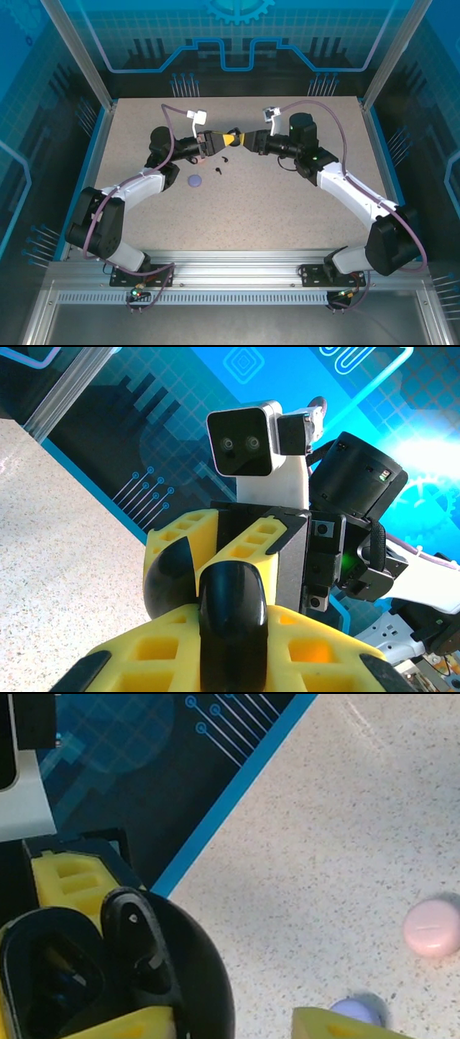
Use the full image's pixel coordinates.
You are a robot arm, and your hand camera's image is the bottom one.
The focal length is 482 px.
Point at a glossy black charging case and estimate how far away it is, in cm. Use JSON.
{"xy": [188, 1006], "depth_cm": 8.7}
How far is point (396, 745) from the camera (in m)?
0.55
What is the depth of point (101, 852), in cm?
15.5
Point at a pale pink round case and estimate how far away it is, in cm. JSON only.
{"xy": [435, 927], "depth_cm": 36.9}
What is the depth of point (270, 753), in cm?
76.6
